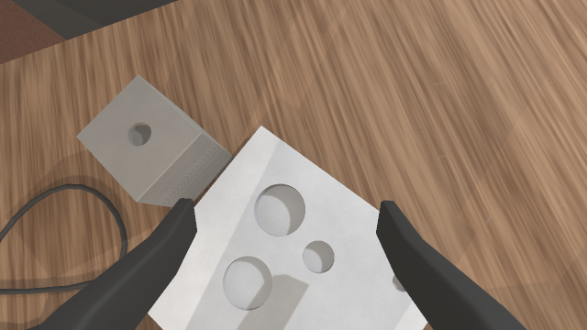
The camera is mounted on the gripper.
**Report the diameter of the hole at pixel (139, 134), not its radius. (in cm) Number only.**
1.5

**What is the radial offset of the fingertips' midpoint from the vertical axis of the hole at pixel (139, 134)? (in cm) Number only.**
10.2

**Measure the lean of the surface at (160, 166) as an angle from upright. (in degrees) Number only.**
89

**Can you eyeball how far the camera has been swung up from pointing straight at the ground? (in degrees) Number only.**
14

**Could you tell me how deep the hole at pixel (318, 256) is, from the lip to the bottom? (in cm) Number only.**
0.7

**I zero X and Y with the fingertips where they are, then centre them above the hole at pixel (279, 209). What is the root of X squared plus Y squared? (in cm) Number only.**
1.4

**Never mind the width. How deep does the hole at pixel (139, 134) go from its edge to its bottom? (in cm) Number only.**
0.5

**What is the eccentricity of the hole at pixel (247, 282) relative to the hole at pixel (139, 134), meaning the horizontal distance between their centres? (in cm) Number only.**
10.6

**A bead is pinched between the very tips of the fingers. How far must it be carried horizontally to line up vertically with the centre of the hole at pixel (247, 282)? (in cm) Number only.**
5.3

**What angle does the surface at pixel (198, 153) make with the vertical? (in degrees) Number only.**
0

